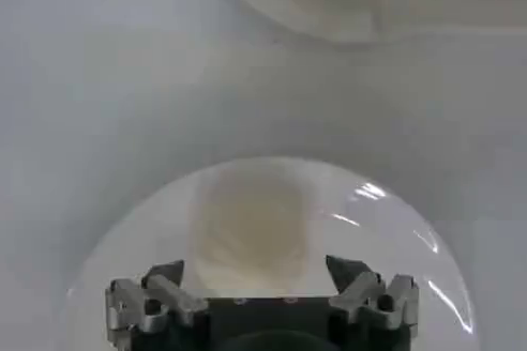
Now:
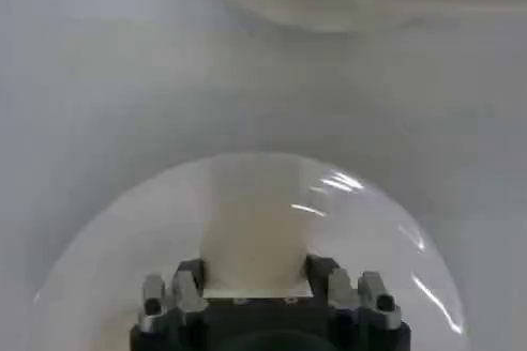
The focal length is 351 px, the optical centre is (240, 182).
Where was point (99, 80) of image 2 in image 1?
[126, 86]
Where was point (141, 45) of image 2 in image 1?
[167, 53]
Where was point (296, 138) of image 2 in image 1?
[313, 143]
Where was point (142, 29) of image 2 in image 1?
[168, 37]
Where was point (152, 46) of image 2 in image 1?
[177, 54]
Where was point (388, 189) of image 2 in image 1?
[402, 193]
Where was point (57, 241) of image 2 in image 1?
[86, 237]
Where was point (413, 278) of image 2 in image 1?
[427, 280]
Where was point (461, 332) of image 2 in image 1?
[472, 332]
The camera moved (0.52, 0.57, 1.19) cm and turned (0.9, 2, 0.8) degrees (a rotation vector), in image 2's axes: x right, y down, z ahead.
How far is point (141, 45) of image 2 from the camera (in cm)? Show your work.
Same point in image 1: (167, 53)
Lens distortion: small
With the camera's turn undone = (167, 53) rotated by (-0.9, -2, -0.8) degrees = (153, 59)
Shift in y = 59 - 45 = 14 px
Pixels from centre = 59 - 182 = -123 px
Depth = (focal length * move down - pixels from centre * move ahead) / shift = (351 * 0.57 - (-123) * 1.19) / 14 = (200.07 - (-146.37)) / 14 = 346.44 / 14 = 24.7 cm
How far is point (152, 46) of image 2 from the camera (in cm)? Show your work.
Same point in image 1: (177, 54)
Lens distortion: small
With the camera's turn undone = (177, 54) rotated by (-0.9, -2, -0.8) degrees = (163, 60)
Shift in y = 60 - 46 = 14 px
Pixels from centre = 60 - 182 = -122 px
Depth = (focal length * move down - pixels from centre * move ahead) / shift = (351 * 0.57 - (-122) * 1.19) / 14 = (200.07 - (-145.18)) / 14 = 345.25 / 14 = 24.7 cm
